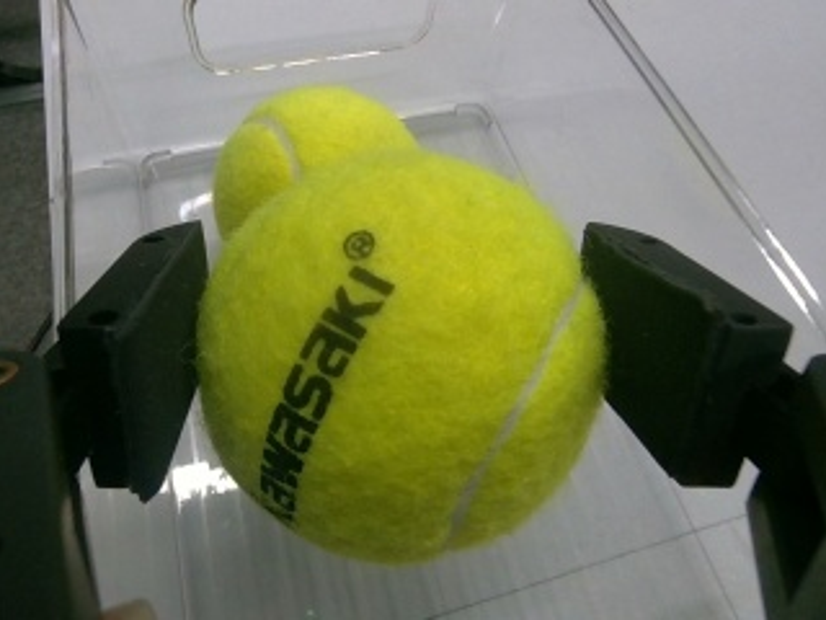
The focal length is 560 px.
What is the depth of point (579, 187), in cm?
22.8
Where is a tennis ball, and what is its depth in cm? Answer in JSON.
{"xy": [398, 329], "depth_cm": 6.1}
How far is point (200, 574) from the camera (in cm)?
15.4
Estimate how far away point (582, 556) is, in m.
0.16
